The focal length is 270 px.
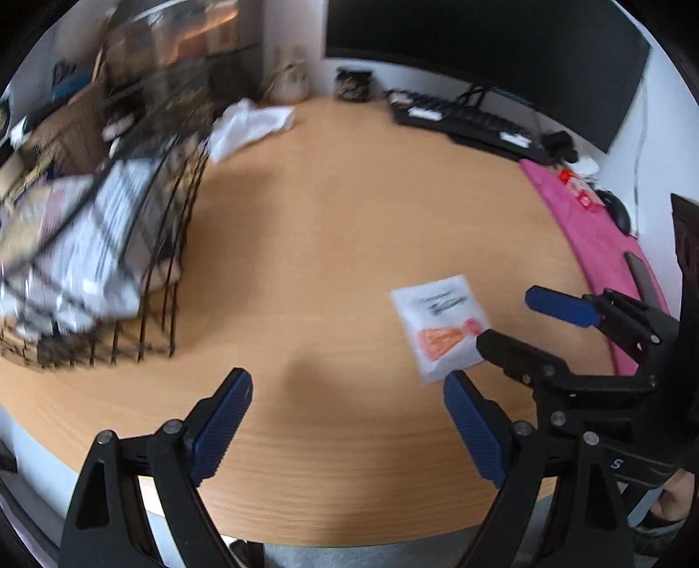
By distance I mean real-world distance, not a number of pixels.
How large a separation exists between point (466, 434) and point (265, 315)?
0.127 meters

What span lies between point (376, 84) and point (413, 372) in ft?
1.658

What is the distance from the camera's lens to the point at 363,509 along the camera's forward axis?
0.105 metres

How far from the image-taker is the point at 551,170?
1.146ft

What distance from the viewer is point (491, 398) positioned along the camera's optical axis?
0.140 metres

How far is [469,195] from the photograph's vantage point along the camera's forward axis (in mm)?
249

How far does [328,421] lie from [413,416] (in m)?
0.046

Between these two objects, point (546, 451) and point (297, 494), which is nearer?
point (546, 451)

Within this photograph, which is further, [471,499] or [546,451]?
[471,499]

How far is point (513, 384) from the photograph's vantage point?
14.6cm

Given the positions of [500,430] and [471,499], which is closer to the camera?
[500,430]

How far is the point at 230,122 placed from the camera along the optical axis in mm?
239

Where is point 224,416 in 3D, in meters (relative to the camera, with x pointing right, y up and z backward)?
(-0.043, -0.042, -0.082)

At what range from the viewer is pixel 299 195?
0.221m

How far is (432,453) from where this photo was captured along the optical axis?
0.403ft

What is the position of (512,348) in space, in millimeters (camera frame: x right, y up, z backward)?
(84, -26, -116)

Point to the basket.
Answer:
(144, 271)

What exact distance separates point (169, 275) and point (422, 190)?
0.762 feet
